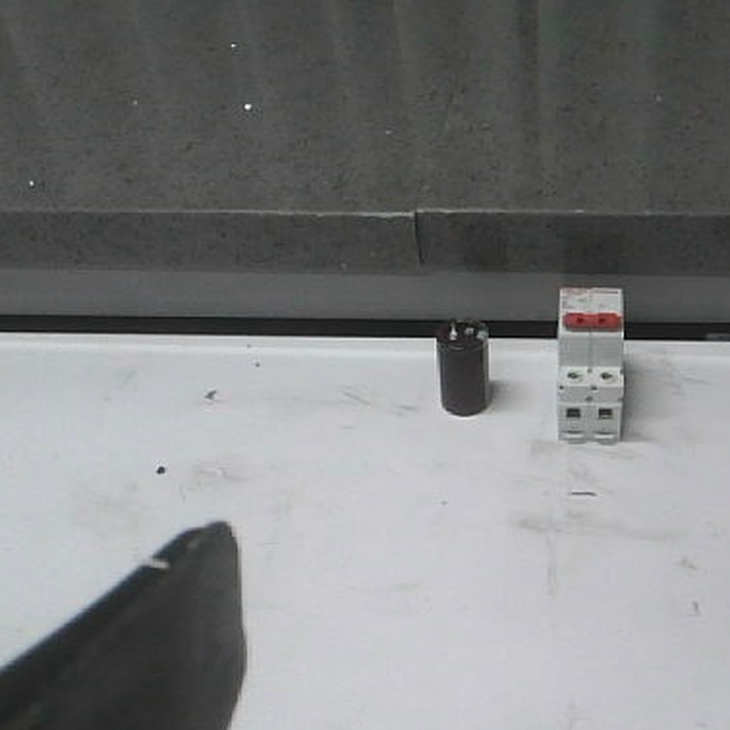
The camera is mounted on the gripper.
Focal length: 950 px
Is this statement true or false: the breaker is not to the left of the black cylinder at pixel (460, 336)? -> true
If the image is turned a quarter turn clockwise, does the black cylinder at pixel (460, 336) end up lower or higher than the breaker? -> higher
